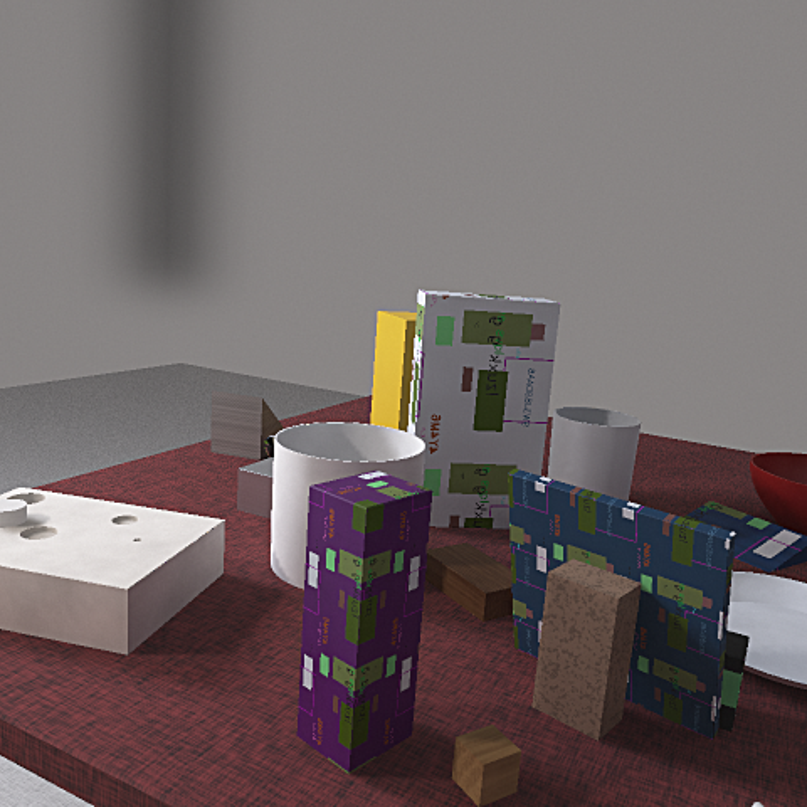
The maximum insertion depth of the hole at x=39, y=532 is 0.5 cm.
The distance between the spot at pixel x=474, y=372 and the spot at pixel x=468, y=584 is 24.4 cm.
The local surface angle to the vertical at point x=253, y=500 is 0 deg.
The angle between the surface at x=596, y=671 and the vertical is 0 deg.
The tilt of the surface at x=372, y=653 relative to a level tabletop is 90 deg.
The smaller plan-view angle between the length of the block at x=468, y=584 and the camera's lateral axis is 59 deg.
